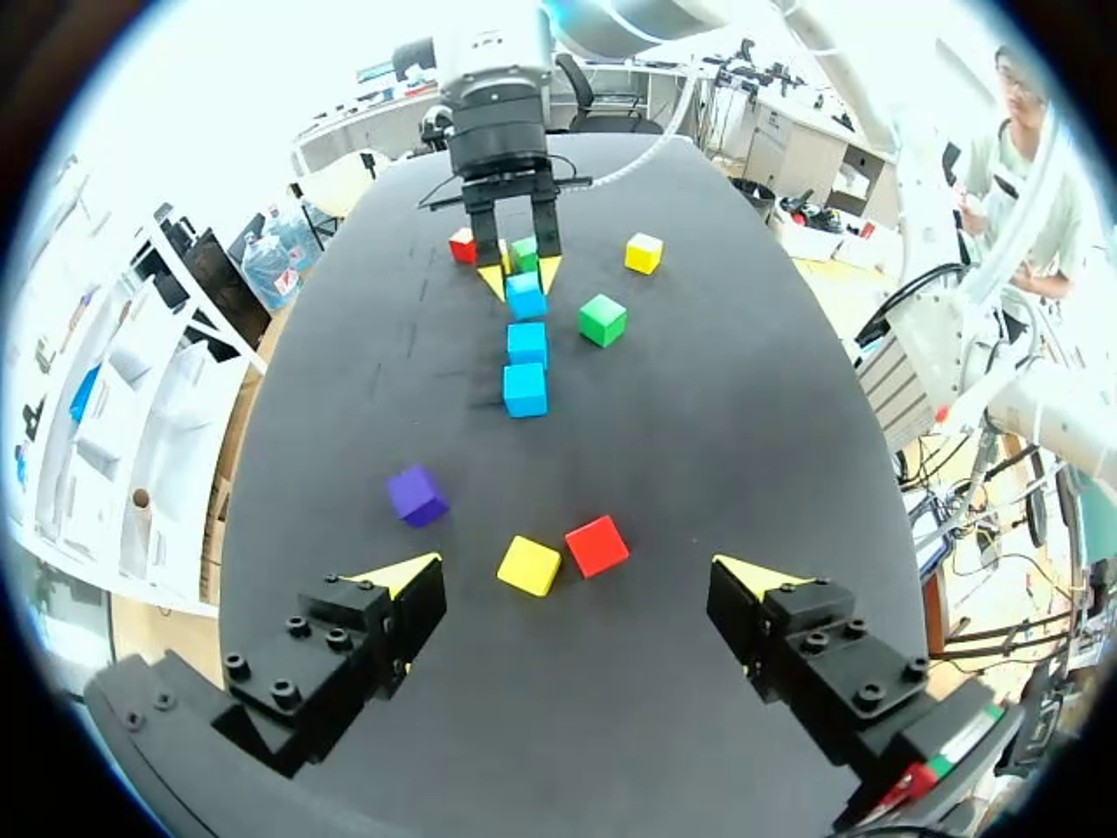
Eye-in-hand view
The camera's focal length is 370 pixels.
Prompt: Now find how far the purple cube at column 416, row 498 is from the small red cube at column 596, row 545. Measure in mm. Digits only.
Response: 125

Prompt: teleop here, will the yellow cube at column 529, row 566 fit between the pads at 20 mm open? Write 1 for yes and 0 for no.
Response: 0

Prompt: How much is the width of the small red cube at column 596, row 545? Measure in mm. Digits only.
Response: 30

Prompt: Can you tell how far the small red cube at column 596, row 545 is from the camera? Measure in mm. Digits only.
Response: 219

